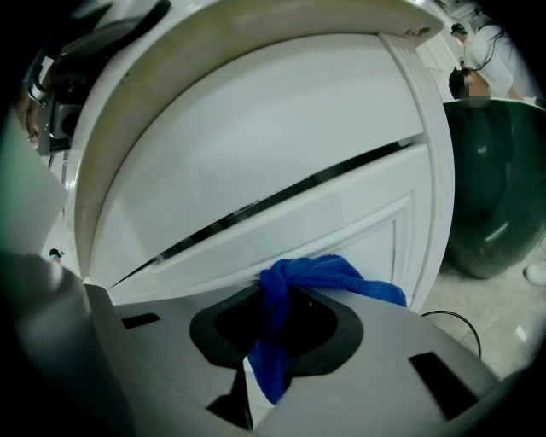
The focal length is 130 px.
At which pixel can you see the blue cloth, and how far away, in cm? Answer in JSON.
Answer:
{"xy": [328, 276], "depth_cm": 9.7}

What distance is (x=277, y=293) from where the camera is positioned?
0.310ft
